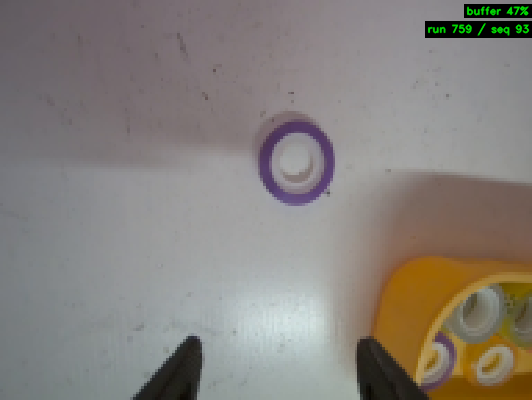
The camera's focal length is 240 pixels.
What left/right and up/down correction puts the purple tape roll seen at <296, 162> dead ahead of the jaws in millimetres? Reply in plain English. I'd say 15 mm to the right and 40 mm up.
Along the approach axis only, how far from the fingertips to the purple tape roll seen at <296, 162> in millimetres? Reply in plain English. 111 mm ahead.
